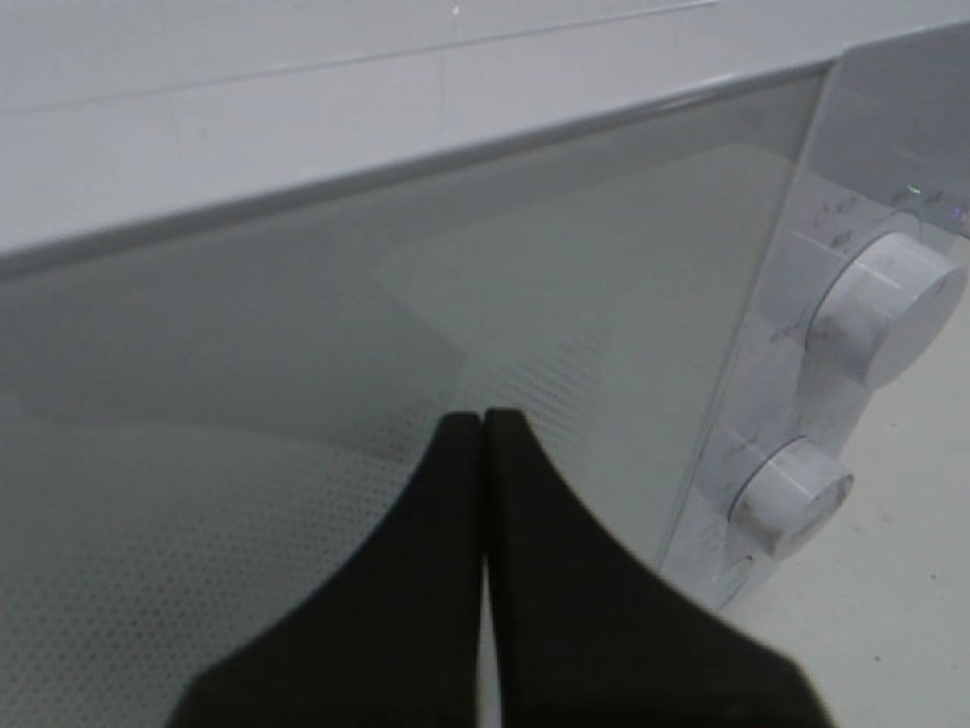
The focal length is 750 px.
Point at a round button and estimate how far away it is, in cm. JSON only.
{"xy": [887, 307], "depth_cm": 17.0}
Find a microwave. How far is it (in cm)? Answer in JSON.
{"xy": [231, 431], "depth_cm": 9.9}
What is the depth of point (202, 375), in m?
0.09
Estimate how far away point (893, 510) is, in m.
0.37
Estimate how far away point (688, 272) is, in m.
0.14
